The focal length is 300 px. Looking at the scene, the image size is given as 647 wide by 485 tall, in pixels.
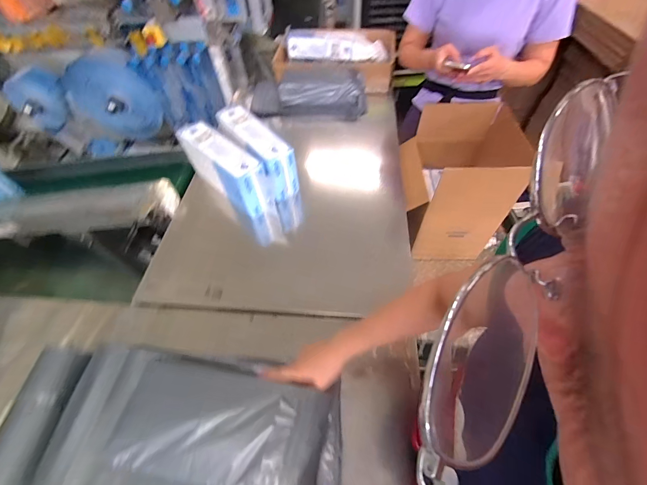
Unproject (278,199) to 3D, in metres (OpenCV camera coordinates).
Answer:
(-0.136, -0.130, 0.896)

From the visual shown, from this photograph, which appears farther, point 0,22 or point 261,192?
point 0,22

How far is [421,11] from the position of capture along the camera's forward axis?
899 millimetres

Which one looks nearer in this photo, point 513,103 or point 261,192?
point 261,192

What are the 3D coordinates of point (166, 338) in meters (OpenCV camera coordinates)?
(-0.374, 0.228, 0.705)

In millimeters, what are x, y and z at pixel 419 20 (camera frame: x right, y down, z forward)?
(298, -691, 925)

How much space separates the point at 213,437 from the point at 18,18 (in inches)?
69.22

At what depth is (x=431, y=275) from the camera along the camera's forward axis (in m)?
1.104

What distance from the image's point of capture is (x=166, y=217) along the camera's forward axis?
0.904 meters

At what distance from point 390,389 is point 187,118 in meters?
1.640

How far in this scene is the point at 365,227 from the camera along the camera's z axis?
105.7 cm

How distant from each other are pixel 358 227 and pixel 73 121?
1793mm

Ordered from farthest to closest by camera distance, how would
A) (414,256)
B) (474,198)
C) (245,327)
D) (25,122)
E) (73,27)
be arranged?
1. (25,122)
2. (73,27)
3. (414,256)
4. (474,198)
5. (245,327)

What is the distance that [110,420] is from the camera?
0.516 metres

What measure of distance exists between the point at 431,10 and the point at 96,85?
1.564 meters

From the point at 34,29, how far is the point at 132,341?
4.742ft

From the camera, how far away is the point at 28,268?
159.5cm

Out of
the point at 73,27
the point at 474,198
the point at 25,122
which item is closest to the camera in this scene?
the point at 474,198

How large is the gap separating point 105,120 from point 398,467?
1974 millimetres

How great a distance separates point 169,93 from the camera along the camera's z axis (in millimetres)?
1541

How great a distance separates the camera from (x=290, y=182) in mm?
890

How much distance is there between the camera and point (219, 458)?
439mm

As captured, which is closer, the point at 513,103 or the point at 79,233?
the point at 79,233
